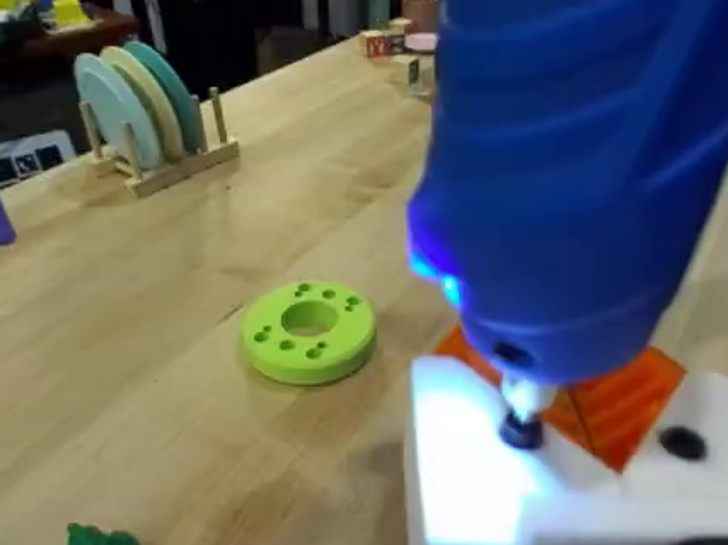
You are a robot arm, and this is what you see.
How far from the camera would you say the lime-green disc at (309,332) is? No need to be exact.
Looks like 430 millimetres.
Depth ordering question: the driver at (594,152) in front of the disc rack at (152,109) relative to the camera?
Yep
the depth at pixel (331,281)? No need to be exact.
Pixel (331,281) sits about 483 millimetres away.
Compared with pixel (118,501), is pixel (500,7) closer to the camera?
Yep
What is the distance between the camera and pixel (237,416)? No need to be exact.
375 millimetres or so.
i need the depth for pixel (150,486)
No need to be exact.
It's about 338 millimetres away.
